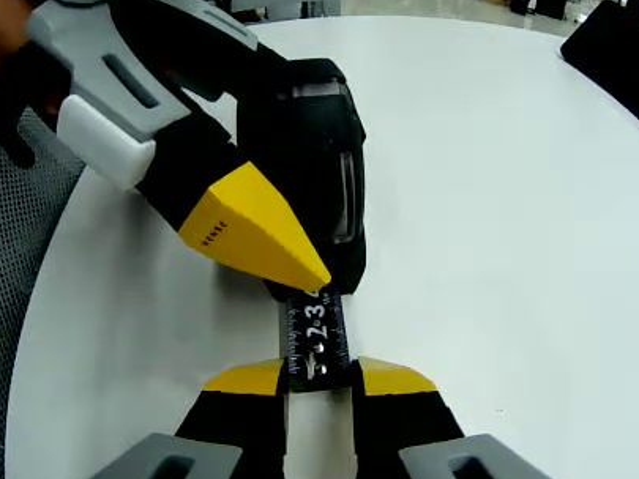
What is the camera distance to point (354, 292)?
0.142 metres

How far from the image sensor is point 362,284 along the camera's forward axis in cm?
15.3

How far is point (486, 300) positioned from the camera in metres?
0.144

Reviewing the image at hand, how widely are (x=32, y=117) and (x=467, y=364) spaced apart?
0.324 metres

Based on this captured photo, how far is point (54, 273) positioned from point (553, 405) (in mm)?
274

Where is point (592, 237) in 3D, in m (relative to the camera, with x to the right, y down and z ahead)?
(0.171, 0.004, 0.159)

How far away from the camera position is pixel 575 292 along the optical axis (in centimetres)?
14.0

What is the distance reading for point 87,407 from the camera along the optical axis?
0.114 metres

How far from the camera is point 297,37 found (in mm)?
347

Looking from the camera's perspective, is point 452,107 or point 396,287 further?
point 452,107

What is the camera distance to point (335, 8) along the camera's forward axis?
2.423ft

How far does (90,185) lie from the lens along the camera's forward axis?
0.669ft

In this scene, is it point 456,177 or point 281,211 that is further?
point 456,177

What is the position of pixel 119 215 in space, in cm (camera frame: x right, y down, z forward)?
(-12.7, -1.3, 18.5)

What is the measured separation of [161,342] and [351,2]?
3664mm

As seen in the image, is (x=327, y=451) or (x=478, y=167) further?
(x=478, y=167)

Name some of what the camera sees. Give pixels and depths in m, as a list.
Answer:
- case [322, 166]: 0.102 m

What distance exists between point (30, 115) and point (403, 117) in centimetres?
29.4
